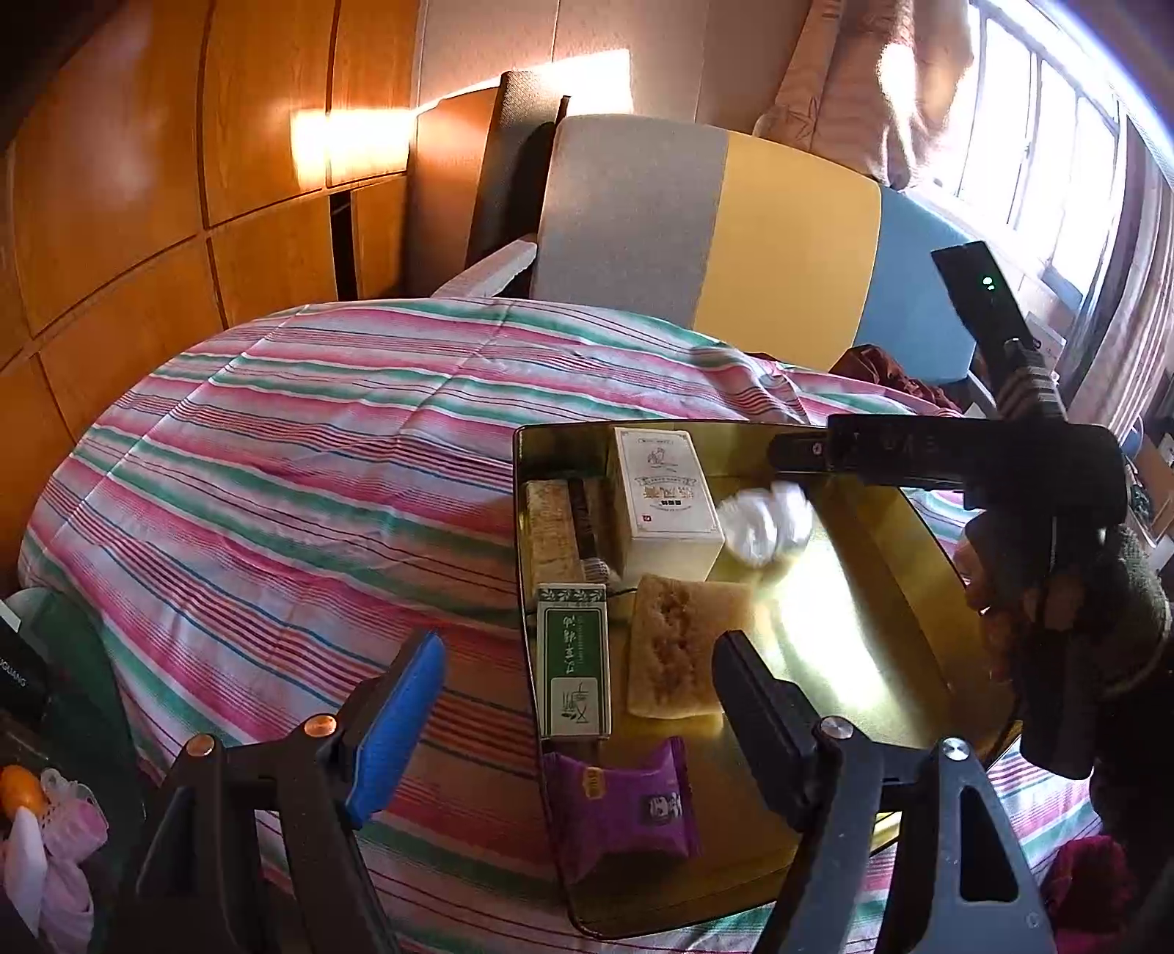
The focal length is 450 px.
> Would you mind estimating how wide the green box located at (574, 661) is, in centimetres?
3 cm
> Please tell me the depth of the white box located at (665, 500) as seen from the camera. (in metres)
0.24 m
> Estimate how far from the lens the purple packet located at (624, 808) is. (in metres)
0.14 m
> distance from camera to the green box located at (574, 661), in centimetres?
18 cm
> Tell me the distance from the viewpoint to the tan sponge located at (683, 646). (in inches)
8 in
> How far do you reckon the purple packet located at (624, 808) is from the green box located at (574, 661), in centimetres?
7 cm
